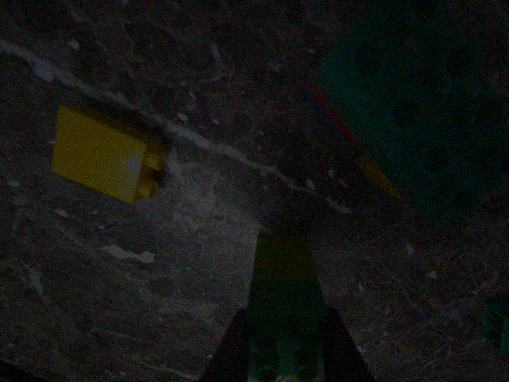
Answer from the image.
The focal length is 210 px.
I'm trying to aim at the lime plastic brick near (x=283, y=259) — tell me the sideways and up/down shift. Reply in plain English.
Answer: Needs 0.000 m to the left and 0.009 m up to point at the lime plastic brick near (x=283, y=259).
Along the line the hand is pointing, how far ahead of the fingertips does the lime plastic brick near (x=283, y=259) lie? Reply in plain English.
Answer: Roughly 0.025 m.
